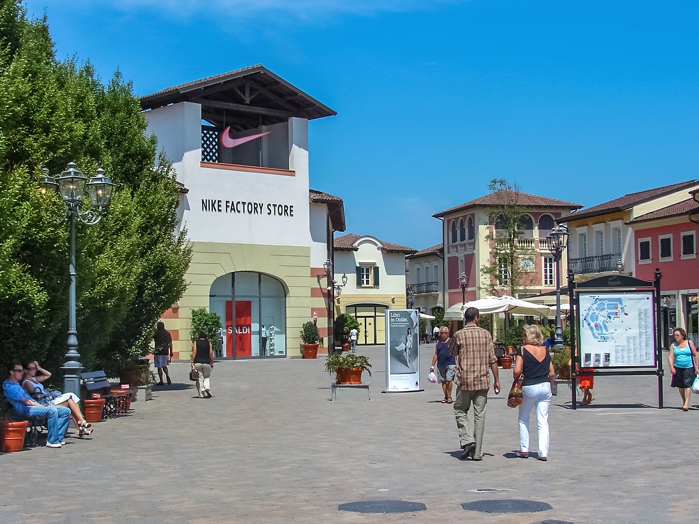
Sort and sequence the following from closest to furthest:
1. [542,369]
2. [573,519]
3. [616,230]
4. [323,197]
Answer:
1. [573,519]
2. [542,369]
3. [323,197]
4. [616,230]

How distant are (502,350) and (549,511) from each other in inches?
904

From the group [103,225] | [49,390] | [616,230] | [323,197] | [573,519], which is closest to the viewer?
[573,519]

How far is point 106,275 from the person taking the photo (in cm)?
1779

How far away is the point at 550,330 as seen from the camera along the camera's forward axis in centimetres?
3073

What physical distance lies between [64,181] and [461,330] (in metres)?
6.75

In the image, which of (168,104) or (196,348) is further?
(168,104)

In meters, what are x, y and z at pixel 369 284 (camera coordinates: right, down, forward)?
(1.55, 1.76, 72.26)

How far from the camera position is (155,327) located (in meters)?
23.0

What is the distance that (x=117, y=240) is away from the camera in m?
19.3

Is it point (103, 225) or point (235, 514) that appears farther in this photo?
point (103, 225)

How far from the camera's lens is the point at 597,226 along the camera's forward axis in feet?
188

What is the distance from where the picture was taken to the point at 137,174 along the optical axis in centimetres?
2241

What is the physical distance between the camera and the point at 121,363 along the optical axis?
21.2 metres

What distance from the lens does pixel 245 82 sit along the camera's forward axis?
4031cm

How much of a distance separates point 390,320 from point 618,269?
36.0 m

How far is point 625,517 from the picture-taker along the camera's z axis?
23.4ft

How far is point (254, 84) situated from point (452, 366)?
81.8 ft

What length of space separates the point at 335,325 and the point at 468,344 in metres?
45.0

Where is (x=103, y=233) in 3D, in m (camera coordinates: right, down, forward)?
(-5.13, -0.60, 19.09)

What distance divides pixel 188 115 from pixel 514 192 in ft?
88.6

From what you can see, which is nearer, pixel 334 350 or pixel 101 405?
pixel 101 405

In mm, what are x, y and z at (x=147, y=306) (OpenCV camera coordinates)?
(-4925, 1096, 22306)
